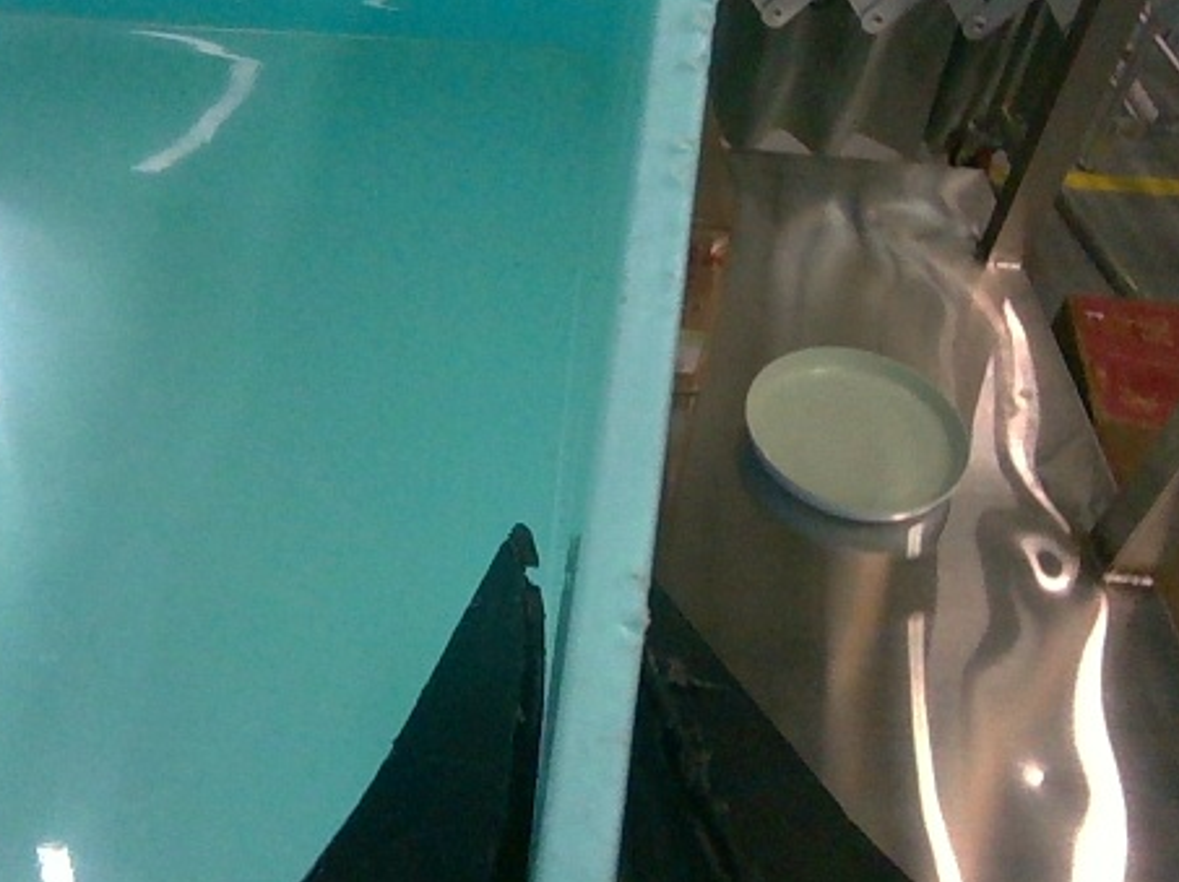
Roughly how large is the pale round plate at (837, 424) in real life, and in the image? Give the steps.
Real size ~ 19.1 cm
Edges: (752, 382), (957, 485)
Size in pixels = sqrt((957 - 752)**2 + (485 - 382)**2) = 229 px
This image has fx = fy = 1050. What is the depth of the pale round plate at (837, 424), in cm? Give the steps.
Depth = focal length * real size / size in pixels = 1050 * 19.1 / 229 = 87.6 cm
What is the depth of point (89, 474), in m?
0.166
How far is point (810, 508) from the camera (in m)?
0.861
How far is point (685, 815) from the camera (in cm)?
6.9
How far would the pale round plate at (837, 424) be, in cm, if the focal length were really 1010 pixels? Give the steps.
Depth = focal length * real size / size in pixels = 1010 * 19.1 / 229 = 84.2 cm
